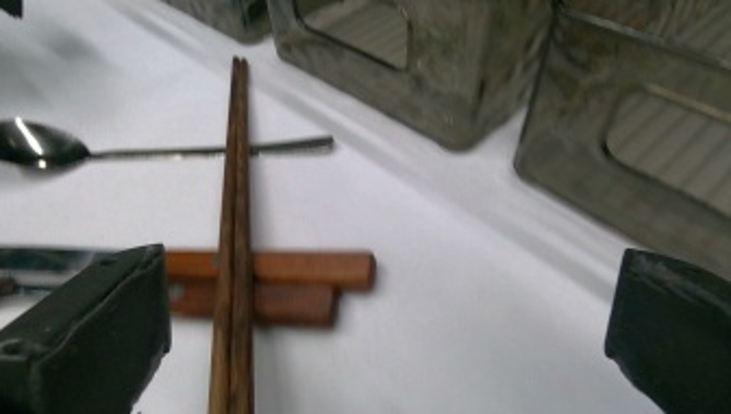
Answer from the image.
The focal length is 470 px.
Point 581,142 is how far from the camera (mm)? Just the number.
183
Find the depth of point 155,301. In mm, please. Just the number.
78
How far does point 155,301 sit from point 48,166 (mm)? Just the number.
206
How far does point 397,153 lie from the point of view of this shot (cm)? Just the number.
23.4
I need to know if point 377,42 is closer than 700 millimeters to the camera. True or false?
True
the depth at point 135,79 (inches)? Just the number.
11.8
